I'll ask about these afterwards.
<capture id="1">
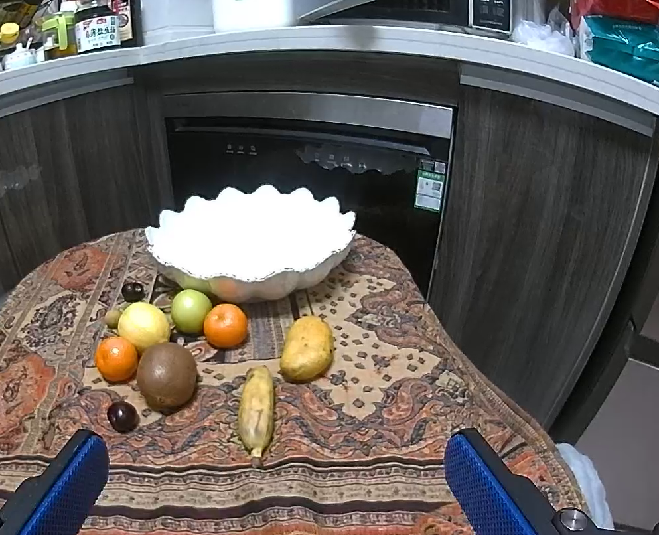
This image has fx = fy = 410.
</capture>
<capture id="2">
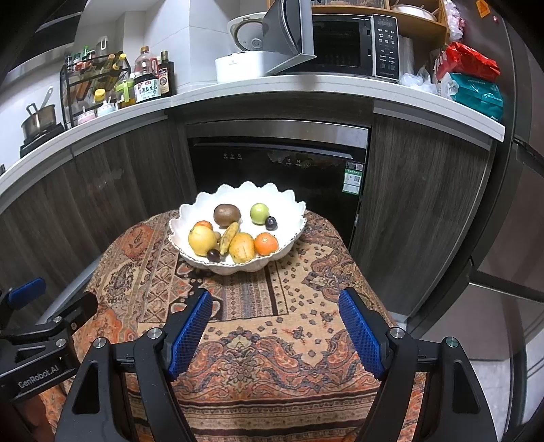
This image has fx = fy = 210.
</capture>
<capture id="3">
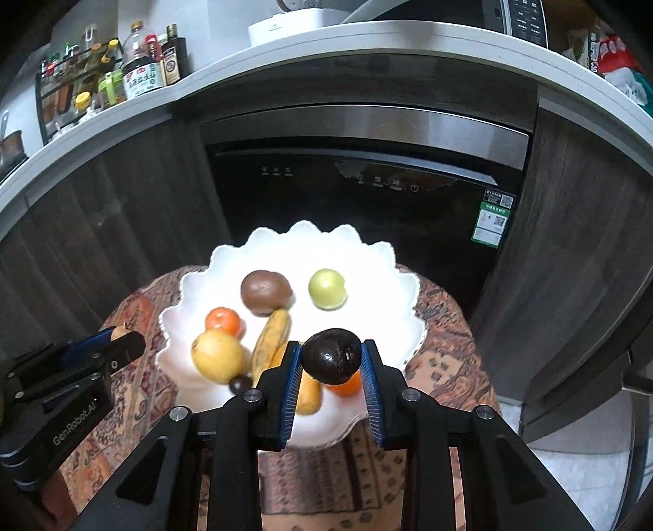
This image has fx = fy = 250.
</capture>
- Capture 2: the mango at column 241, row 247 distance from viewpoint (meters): 0.381
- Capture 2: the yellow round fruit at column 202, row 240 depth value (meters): 0.378
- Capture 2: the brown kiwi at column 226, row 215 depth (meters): 0.459
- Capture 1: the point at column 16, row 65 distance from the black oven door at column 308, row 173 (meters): 0.747
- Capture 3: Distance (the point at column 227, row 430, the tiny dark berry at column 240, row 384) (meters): 0.189
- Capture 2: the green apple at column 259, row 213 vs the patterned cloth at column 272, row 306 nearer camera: patterned cloth
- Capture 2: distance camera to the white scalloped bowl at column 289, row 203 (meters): 0.471
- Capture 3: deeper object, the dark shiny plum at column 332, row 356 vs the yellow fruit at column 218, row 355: yellow fruit
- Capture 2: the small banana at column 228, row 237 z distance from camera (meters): 0.412
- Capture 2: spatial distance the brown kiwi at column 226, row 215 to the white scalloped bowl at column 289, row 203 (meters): 0.143
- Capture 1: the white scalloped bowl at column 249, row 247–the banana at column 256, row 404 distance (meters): 0.322
